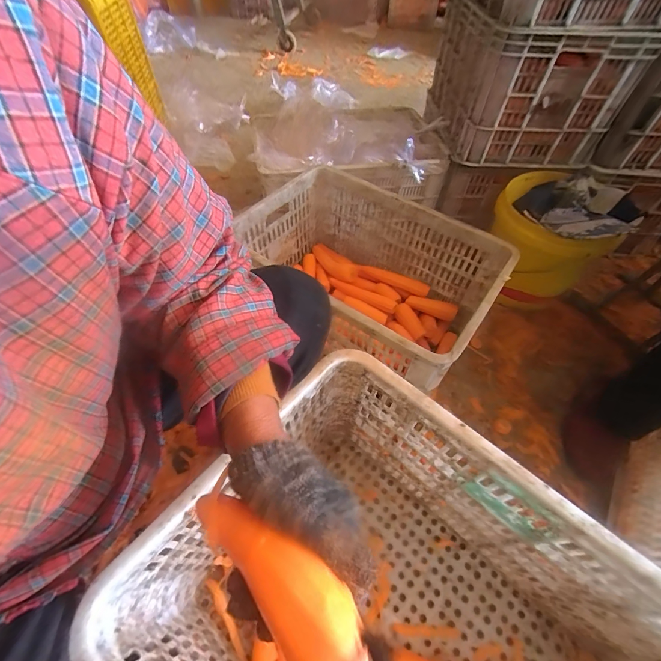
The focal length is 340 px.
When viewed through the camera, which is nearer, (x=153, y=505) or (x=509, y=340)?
(x=153, y=505)

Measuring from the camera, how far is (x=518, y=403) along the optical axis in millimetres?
761

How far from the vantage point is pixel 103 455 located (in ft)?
0.982

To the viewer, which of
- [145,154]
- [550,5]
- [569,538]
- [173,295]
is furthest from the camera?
[550,5]

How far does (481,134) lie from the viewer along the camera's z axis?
739 mm

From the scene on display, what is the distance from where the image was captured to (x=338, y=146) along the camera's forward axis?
0.831m

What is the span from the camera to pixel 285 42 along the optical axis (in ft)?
6.351

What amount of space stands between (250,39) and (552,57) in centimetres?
213.2

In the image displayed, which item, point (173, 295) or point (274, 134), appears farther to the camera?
point (274, 134)

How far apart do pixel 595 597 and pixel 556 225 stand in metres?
0.610

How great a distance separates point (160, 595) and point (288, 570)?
0.372m

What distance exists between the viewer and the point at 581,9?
1.798ft

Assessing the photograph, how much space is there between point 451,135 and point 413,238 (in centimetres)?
36.5

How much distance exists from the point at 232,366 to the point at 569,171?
0.895 metres

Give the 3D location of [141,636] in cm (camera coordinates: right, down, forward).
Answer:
(-20.7, 33.6, 36.8)

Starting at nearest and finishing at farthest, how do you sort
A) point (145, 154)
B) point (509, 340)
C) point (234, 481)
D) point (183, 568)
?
1. point (145, 154)
2. point (234, 481)
3. point (183, 568)
4. point (509, 340)

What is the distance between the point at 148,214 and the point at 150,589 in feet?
1.442

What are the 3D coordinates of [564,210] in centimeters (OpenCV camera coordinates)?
(46.1, -23.7, 66.1)

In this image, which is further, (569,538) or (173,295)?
(569,538)

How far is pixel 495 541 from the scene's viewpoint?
521 millimetres

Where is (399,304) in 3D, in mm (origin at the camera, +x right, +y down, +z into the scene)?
(165, -61, 804)

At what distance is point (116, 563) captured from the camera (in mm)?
326

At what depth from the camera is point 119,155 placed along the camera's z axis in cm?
17.1
